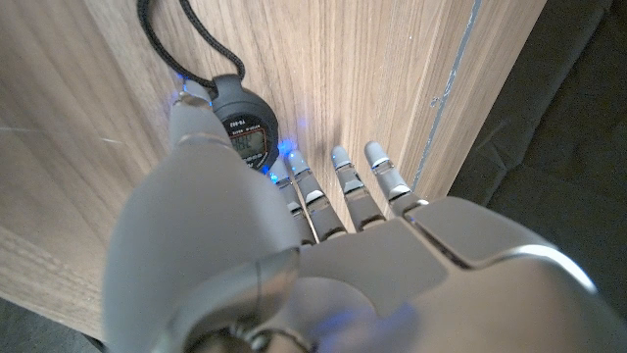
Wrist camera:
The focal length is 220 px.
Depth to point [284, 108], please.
around 17.1 cm

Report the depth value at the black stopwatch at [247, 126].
around 13.2 cm

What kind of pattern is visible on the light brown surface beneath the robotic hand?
A wood grain pattern

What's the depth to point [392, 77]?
around 23.2 cm

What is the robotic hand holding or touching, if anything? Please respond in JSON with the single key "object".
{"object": "stopwatch"}

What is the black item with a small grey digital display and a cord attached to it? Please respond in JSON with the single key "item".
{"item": "stopwatch"}

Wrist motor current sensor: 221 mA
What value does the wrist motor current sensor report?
221 mA

